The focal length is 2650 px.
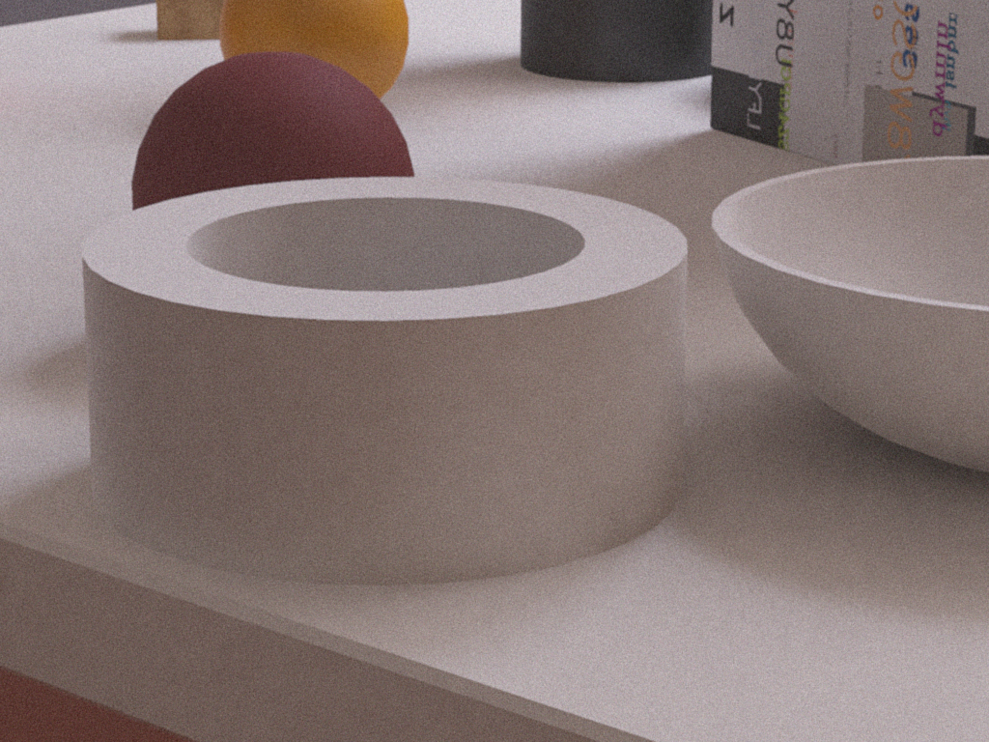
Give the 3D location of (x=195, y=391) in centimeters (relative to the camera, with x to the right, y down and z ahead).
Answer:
(-5.2, 0.4, 46.3)

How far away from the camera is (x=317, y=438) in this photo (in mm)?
456

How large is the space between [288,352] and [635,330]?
6.4 centimetres

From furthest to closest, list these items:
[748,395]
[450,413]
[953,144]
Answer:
1. [953,144]
2. [748,395]
3. [450,413]

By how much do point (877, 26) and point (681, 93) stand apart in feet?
0.498

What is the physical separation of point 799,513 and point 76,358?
0.184 metres

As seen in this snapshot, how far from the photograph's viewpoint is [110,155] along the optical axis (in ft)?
2.676

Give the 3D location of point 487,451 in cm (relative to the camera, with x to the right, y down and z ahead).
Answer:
(-0.1, 1.4, 45.9)

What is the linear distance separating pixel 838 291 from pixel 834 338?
11 mm

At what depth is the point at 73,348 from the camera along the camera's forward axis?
60.7 centimetres

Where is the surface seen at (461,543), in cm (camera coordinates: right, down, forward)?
(-0.6, 3.0, 46.3)

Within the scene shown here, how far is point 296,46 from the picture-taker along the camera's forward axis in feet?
2.741

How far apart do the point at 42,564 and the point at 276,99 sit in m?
0.143

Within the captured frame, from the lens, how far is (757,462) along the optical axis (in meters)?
0.529

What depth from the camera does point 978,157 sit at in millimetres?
601

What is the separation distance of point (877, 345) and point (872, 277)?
0.101m

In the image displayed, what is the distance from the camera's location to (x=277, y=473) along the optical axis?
45.9 centimetres

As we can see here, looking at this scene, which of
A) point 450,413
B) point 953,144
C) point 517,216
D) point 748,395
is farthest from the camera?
point 953,144

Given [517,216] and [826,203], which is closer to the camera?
[517,216]

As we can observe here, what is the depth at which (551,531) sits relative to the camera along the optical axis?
469mm

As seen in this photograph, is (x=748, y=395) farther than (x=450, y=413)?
Yes

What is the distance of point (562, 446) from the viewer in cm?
46.6

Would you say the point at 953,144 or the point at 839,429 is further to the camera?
the point at 953,144
